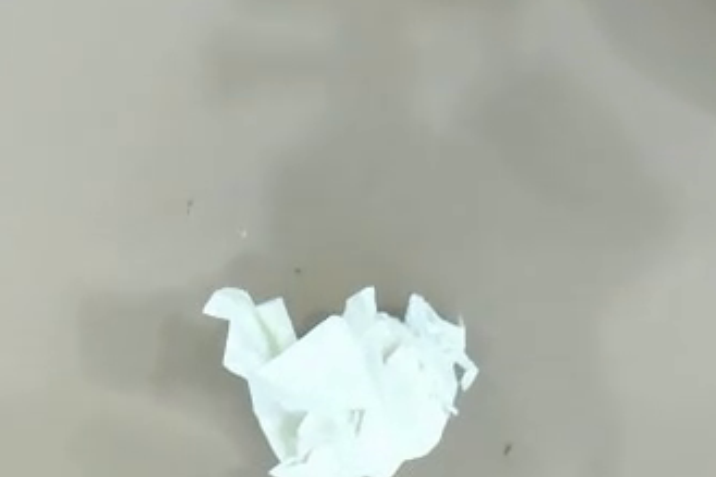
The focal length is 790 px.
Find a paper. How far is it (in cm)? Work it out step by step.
Pixel: (353, 397)
Endpoints: (256, 411), (457, 324)
Size in pixels = sqrt((457 - 256)^2 + (411 - 324)^2) = 219 px
Actual size: about 6.4 cm
Depth = focal length * actual size / size in pixels = 790 * 6.4 / 219 = 23.1 cm
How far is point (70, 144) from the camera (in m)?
0.22
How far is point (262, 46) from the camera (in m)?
0.21
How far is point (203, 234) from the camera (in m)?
0.23
